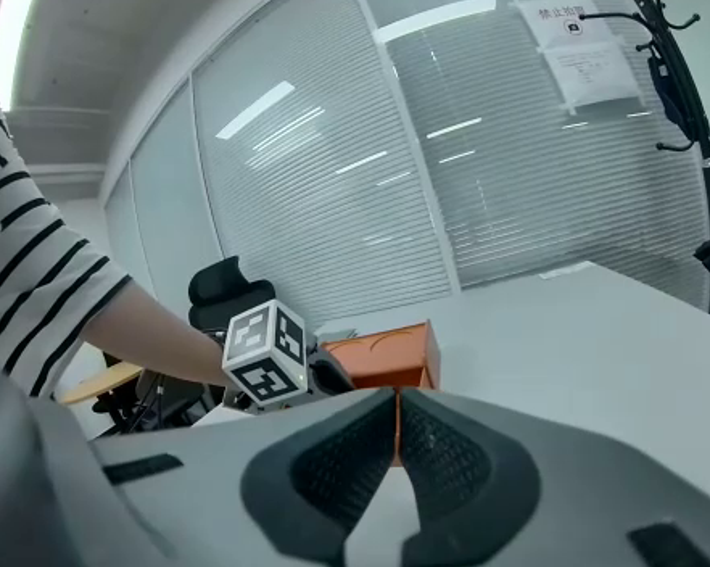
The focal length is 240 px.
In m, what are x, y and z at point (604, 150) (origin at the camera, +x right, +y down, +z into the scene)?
(0.789, -0.423, 0.466)

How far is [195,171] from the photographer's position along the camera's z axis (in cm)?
122.4

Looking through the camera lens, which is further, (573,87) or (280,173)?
(280,173)

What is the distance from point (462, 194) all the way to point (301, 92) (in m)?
0.786

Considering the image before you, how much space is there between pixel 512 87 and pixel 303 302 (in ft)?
3.839

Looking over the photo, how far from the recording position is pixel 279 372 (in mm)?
235

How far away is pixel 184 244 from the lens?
4.378ft

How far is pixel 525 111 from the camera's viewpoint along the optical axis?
21.74 inches

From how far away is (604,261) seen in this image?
559 mm

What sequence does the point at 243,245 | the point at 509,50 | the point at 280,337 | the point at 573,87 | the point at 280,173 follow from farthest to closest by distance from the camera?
the point at 243,245
the point at 280,173
the point at 509,50
the point at 573,87
the point at 280,337

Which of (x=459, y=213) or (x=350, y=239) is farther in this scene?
(x=350, y=239)

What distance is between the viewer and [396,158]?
0.773 meters

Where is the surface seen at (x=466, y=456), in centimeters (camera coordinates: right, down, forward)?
(3.2, 5.4, 6.1)

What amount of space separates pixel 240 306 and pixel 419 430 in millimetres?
1107

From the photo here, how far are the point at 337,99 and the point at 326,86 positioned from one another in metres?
0.087

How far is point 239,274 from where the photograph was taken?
3.355ft

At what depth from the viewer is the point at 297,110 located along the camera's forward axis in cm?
87.8

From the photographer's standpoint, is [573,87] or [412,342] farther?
[573,87]

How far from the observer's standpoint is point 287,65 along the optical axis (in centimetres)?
84.4

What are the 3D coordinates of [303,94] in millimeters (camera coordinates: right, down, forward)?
(-240, -777, 848)

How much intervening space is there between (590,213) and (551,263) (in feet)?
0.709

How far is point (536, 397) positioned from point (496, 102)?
0.847 metres

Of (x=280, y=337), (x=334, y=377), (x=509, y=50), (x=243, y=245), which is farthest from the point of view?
(x=243, y=245)
